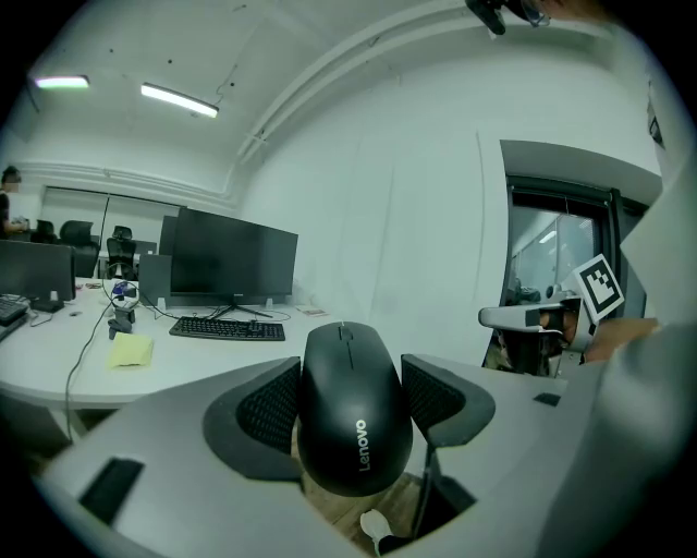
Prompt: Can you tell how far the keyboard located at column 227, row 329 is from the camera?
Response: 51.6 centimeters

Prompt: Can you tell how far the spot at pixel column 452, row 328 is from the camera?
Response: 59.7 centimeters

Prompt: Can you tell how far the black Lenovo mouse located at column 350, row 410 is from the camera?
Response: 6.7 centimeters

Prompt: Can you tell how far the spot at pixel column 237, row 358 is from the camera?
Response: 41.3 centimeters

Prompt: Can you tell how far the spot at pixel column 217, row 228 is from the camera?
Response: 57.0 centimeters

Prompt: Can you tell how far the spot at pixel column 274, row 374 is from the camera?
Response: 6.7 centimeters

